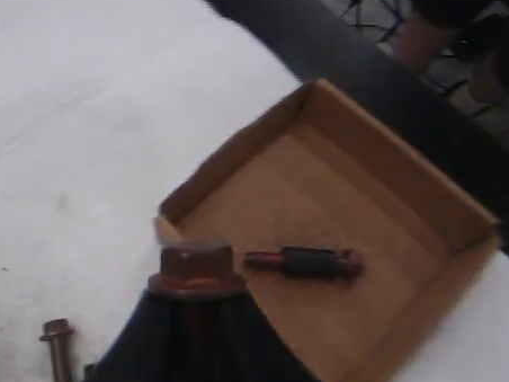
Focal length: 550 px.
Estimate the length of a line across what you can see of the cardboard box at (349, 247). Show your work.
True size ≈ 16.3 cm
Opposite edges: (229, 141), (436, 323)
Apparent size = √((436 - 229)² + (323 - 141)²) = 276 px
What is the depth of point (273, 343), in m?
0.092
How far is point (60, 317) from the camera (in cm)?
33.8
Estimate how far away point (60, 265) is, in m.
0.350
